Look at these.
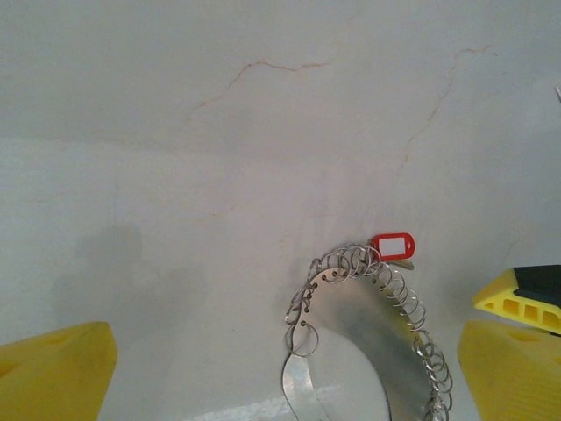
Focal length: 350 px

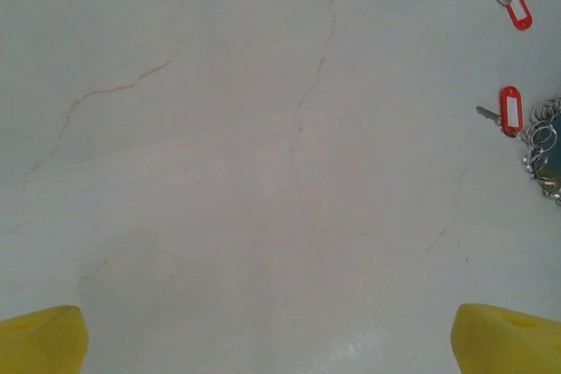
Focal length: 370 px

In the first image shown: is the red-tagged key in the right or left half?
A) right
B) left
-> A) right
